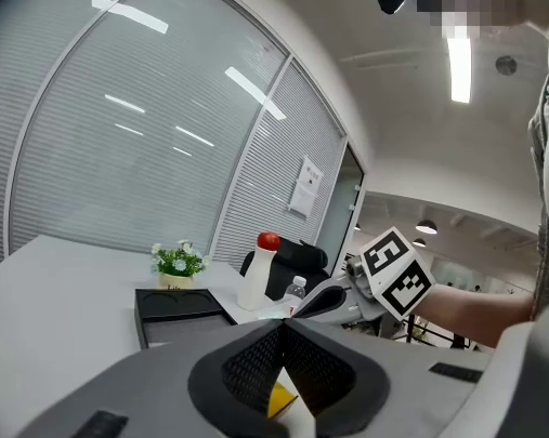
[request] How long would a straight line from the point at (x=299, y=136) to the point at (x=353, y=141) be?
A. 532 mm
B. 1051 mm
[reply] B.
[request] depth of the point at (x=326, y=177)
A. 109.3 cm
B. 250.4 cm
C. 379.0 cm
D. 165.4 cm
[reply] D.
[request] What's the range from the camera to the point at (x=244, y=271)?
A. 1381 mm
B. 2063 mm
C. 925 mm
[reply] C.
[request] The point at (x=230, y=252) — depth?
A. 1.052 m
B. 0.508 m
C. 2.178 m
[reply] A.
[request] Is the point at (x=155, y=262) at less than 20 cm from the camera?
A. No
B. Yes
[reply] A.
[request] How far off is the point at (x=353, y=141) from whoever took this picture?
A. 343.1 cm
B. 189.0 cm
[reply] B.
